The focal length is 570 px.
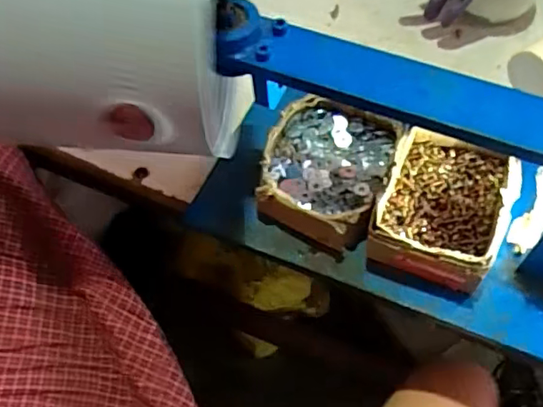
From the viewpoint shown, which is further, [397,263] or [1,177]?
[1,177]

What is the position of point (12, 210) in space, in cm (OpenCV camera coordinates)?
(-24.3, 0.6, 57.2)

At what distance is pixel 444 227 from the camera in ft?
1.68

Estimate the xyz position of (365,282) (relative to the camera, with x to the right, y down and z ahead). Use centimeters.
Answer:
(8.6, 7.1, 51.2)

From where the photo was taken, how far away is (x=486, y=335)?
0.47 meters

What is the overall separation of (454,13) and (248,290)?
0.64 meters

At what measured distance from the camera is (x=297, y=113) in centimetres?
57.6

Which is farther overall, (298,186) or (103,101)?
(298,186)

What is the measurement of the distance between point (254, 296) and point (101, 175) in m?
0.52

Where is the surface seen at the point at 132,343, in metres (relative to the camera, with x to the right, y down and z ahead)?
(-0.124, 0.127, 0.546)

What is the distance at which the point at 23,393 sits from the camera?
20.86 inches

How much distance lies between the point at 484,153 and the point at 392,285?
157 mm

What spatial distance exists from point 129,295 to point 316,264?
184mm

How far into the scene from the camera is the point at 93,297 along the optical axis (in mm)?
563

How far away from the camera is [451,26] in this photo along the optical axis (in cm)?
67.6

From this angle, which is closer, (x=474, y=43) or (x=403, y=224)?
(x=403, y=224)

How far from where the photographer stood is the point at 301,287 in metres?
1.11

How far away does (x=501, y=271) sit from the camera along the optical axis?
0.51m

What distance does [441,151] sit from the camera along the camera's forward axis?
0.55m

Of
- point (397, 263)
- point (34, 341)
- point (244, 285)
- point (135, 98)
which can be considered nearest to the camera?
point (135, 98)

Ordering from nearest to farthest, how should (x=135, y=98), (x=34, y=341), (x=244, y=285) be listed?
(x=135, y=98)
(x=34, y=341)
(x=244, y=285)

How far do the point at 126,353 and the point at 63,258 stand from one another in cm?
11.1

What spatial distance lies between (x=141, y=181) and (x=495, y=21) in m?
0.47
